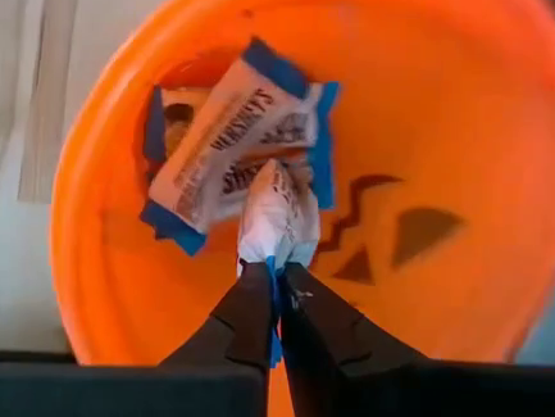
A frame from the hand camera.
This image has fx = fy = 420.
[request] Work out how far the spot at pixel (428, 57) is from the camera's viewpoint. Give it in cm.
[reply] 13.4 centimeters
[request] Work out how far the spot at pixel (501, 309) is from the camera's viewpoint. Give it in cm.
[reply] 14.1 centimeters
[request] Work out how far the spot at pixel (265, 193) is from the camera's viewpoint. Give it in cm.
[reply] 11.9 centimeters
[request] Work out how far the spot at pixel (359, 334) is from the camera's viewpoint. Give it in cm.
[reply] 6.8 centimeters
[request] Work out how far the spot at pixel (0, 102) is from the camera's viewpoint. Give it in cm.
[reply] 16.4 centimeters
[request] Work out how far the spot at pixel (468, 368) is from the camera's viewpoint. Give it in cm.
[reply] 3.7 centimeters
